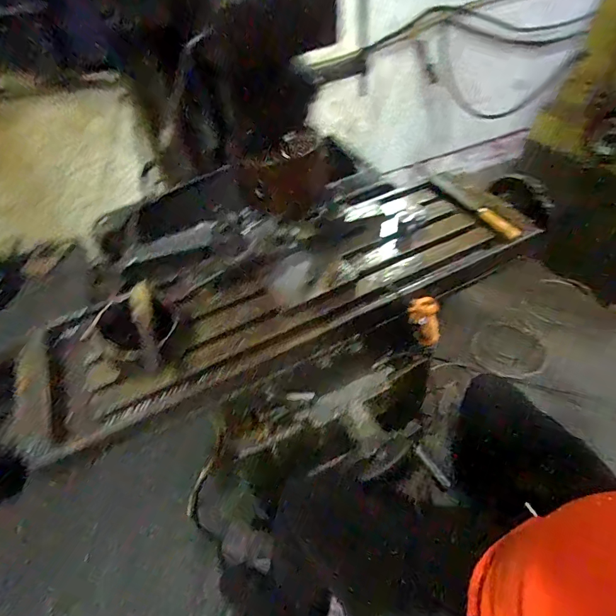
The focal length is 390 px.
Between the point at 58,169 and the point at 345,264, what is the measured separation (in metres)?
1.364

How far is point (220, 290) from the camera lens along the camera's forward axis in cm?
59.7

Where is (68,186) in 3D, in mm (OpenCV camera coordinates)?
(-921, -467, 1494)

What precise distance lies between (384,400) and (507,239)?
1.113ft

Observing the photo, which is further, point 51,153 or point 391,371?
point 51,153

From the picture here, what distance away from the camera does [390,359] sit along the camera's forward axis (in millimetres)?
680

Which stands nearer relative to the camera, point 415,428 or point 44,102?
point 415,428

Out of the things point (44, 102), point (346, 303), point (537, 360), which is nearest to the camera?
point (346, 303)

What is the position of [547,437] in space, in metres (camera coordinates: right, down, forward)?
(0.392, 0.212, 0.636)

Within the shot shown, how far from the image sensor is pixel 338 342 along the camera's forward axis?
1.912 feet

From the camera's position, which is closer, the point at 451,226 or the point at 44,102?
the point at 451,226

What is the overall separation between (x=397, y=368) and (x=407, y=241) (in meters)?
0.219

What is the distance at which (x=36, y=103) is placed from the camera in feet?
4.208

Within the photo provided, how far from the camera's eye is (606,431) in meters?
0.613

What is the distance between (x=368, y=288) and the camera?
59.4 centimetres

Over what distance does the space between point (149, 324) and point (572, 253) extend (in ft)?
2.155

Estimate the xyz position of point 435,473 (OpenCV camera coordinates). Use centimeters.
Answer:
(20.7, 26.9, 62.8)

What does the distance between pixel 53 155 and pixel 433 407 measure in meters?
1.544

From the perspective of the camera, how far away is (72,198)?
1523mm

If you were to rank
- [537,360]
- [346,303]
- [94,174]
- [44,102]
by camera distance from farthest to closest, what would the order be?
1. [94,174]
2. [44,102]
3. [537,360]
4. [346,303]

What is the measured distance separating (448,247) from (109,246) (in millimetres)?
647

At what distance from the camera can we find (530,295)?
2.143 ft

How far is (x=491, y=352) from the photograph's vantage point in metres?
0.667
